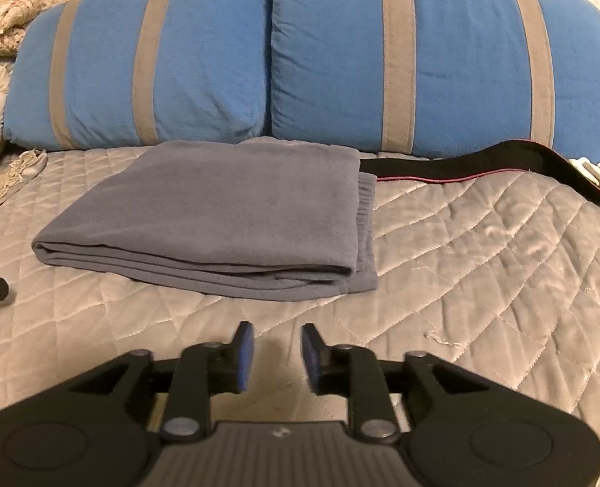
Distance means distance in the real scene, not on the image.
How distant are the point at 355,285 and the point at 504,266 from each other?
0.140 metres

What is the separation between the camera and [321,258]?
0.677ft

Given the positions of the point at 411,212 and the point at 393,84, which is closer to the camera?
the point at 411,212

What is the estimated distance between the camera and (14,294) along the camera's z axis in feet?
0.714

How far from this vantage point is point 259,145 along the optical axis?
0.344m

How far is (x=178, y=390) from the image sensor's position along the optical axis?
67 millimetres

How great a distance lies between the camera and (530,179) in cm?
33.7

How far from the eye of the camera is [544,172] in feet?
1.179

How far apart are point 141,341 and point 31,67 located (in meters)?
0.659

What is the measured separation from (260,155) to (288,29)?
23.7 cm

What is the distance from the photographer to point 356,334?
0.648 ft

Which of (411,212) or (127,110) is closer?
(411,212)

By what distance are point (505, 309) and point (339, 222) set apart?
140 millimetres

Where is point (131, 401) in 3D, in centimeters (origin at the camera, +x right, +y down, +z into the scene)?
(-3.8, 3.6, 6.2)

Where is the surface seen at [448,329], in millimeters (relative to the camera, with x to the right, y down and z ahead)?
(97, 55, 197)

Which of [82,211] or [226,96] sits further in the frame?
[226,96]

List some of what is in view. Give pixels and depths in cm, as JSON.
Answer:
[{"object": "black strap", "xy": [483, 167], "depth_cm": 36.3}]

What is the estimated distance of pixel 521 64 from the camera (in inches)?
13.34
